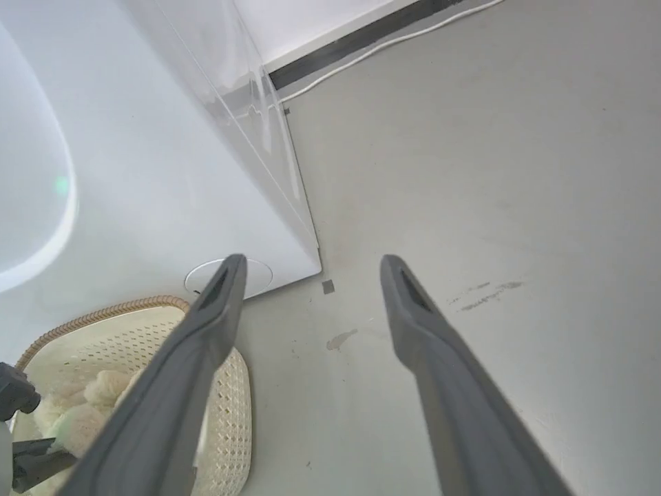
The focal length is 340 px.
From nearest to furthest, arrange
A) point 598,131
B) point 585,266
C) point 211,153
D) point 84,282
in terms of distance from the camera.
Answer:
point 211,153 < point 84,282 < point 585,266 < point 598,131

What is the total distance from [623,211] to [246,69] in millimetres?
540

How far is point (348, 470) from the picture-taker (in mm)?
380

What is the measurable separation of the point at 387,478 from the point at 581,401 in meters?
0.213

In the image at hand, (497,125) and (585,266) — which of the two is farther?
(497,125)

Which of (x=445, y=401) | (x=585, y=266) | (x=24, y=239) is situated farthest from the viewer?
(x=585, y=266)

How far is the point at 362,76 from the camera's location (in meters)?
0.719

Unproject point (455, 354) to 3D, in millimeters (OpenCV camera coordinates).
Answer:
(27, 23, 77)

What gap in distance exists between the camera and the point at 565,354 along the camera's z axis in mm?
380

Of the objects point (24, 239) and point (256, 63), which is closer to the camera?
point (24, 239)

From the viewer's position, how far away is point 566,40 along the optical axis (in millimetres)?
591

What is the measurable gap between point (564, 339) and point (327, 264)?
30.4cm

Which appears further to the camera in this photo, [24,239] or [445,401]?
[24,239]

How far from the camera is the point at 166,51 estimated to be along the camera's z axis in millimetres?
212

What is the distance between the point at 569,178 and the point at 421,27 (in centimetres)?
46.5

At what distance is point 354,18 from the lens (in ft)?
2.339

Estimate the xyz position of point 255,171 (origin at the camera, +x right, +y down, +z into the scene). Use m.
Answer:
(-0.074, -0.075, 0.321)

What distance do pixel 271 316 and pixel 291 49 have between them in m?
0.598

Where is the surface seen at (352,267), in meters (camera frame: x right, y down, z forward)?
(0.030, 0.029, 0.507)

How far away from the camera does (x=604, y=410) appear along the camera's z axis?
0.346 metres

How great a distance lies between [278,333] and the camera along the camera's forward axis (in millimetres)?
485

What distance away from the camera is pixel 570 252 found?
43.0 centimetres

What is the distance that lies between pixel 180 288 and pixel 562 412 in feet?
1.467
